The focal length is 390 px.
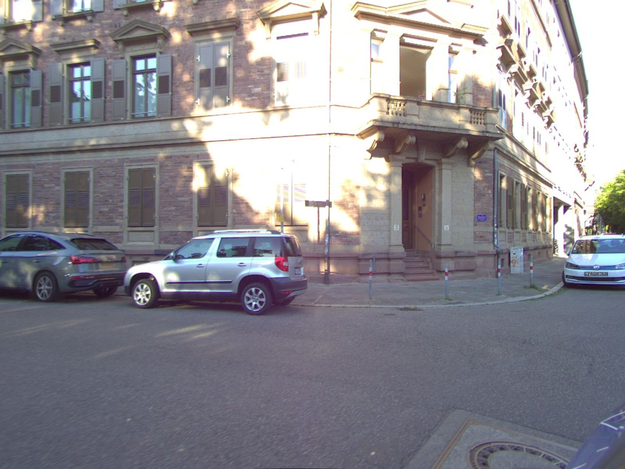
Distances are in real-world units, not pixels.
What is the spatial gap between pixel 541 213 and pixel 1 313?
23988mm

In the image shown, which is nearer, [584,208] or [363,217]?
[363,217]

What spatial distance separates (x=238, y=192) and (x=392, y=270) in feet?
18.5

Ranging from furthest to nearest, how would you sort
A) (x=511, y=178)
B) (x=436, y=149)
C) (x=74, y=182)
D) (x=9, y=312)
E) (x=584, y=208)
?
(x=584, y=208) → (x=511, y=178) → (x=74, y=182) → (x=436, y=149) → (x=9, y=312)

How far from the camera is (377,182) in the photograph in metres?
12.5

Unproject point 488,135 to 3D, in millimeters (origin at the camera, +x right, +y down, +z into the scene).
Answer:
(5746, -3122, 12808)

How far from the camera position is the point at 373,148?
41.0 ft

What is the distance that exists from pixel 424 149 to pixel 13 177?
51.3ft

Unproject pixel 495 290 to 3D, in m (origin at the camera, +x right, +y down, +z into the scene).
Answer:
(5.04, 1.49, 10.88)

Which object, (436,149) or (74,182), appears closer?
(436,149)

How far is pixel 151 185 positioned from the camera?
13.6 m

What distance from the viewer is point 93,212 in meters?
14.1

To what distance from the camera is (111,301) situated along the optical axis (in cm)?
890

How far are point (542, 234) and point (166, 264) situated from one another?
20598mm

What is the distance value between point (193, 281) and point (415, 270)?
7.90 meters

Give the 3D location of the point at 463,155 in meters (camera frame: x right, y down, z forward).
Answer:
(5.25, -2.64, 13.64)

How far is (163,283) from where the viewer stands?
809 centimetres

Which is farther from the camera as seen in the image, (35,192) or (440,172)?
(35,192)

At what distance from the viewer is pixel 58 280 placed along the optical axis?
335 inches

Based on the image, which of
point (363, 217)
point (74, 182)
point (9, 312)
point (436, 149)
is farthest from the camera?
point (74, 182)

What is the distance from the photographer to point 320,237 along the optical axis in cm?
1228

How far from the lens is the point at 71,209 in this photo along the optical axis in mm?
14306

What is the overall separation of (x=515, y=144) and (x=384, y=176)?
306 inches
